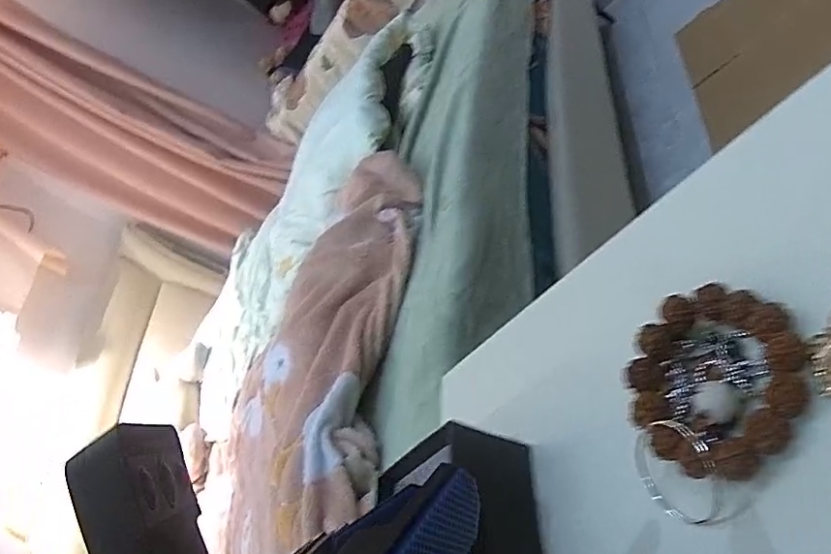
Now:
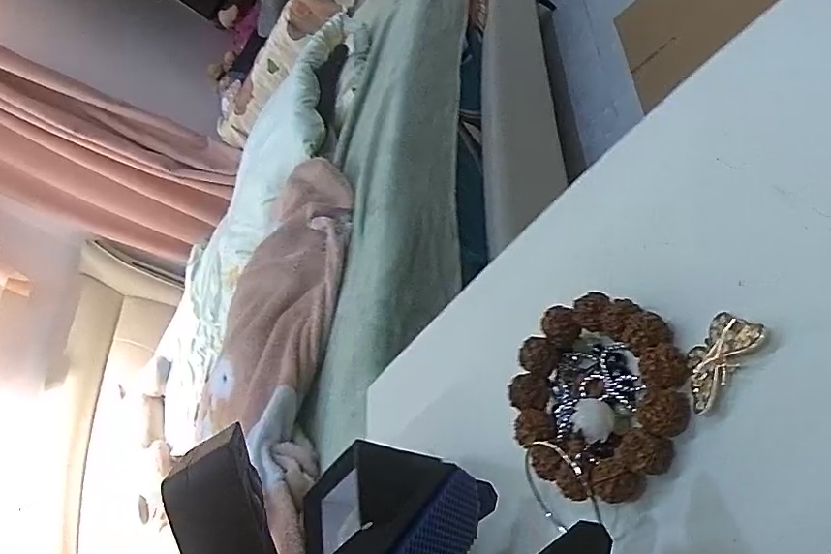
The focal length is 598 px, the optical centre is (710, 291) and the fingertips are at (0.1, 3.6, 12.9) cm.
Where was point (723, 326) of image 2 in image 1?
out of view
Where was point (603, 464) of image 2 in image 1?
[727, 442]
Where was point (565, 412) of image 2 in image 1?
[681, 395]
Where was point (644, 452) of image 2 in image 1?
[770, 431]
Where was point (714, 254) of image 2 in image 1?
out of view
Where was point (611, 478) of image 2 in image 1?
[735, 456]
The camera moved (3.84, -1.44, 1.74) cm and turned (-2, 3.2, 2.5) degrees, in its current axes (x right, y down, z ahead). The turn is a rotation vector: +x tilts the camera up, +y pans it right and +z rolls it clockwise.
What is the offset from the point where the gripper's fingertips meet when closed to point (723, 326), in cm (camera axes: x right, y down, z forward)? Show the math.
In image 1: out of view, so can't triangulate
Estimated depth: about 23.4 cm
Right of the camera = (x - centre x) * depth / focal length = (723 - 710) * 23.4 / 598 = 0.5 cm
Down from the camera = (y - centre y) * depth / focal length = (326 - 291) * 23.4 / 598 = 1.4 cm
Offset = (right, down, depth) - fingertips = (0.5, 1.4, 23.4) - (0.1, 3.6, 12.9) = (0.4, -2.2, 10.5) cm
Between the fingers? no
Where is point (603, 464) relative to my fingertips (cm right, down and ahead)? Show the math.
In image 1: (727, 442)
Lens distortion: small
With the camera's turn undone = (727, 442) rotated by (2, -3.2, -2.5) degrees = (700, 420)
Parallax in x = 700 - 603 = 97 px
Pixels from centre = 700 - 710 = -10 px
Depth = (focal length * move right - pixels from centre * move ahead) / parallax = (598 * 3.84 - (-10) * 1.74) / 97 = (2296.32 - (-17.4)) / 97 = 2313.72 / 97 = 23.9 cm
Right of the camera: about -4.4 cm
Down from the camera: about 7.2 cm
Offset = (right, down, depth) - fingertips = (-4.4, 7.2, 23.9) - (0.1, 3.6, 12.9) = (-4.5, 3.6, 11.0) cm
Between the fingers? no
